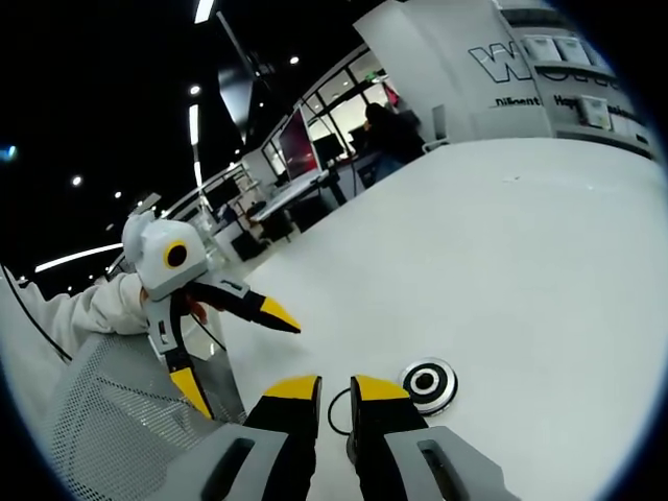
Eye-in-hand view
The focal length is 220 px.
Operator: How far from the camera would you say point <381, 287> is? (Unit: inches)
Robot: Approx. 10.4 inches.
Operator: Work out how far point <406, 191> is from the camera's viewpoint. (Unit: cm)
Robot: Approx. 52.4 centimeters.
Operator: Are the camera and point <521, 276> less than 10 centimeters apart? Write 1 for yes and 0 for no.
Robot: 0
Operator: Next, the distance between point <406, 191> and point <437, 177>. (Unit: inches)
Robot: Approx. 4.2 inches.
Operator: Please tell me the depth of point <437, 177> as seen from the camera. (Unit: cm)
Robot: Approx. 51.8 centimeters.
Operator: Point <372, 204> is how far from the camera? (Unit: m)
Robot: Approx. 0.556 meters.
